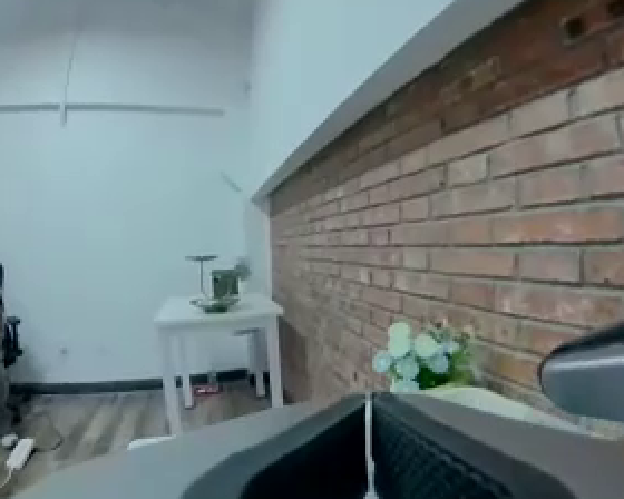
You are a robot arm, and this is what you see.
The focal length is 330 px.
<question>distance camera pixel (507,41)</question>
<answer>Roughly 46.9 cm</answer>
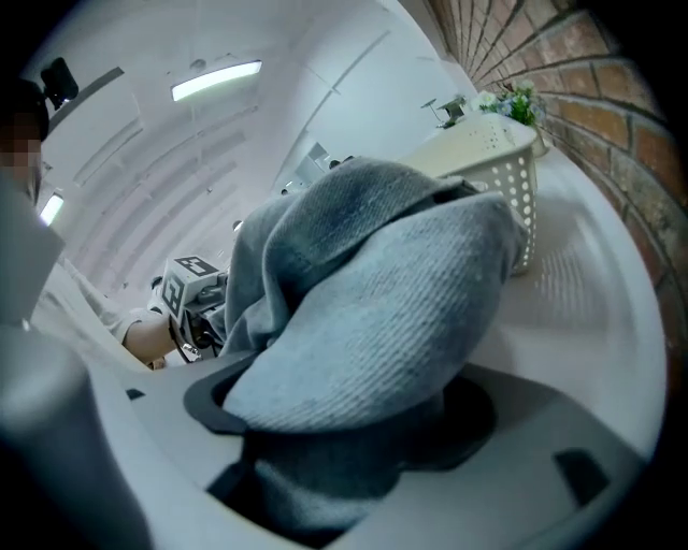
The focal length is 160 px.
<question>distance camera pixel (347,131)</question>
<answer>Roughly 224.3 cm</answer>
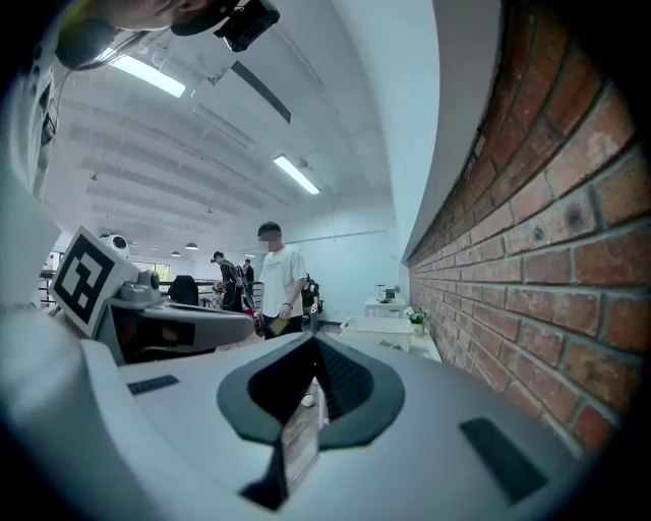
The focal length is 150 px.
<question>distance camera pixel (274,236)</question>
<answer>Roughly 143.1 cm</answer>
